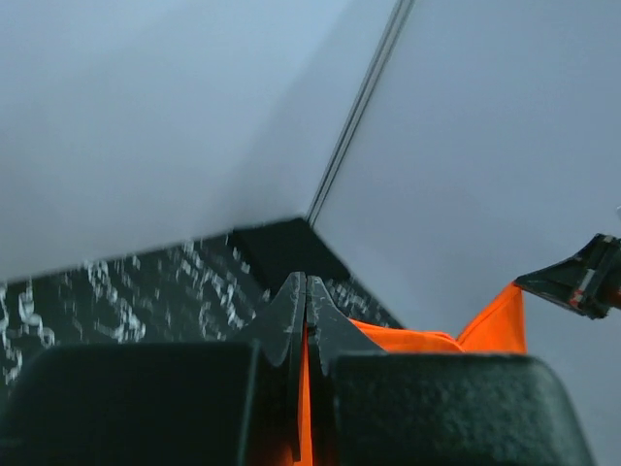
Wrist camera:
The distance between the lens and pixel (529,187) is 78 centimeters.
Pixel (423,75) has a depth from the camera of 89 centimeters.
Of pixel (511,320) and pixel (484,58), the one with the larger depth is pixel (484,58).
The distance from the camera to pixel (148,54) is 60 centimeters.
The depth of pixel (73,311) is 71 centimeters.
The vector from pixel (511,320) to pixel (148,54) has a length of 68 centimeters.
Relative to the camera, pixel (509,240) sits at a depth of 82 centimeters.
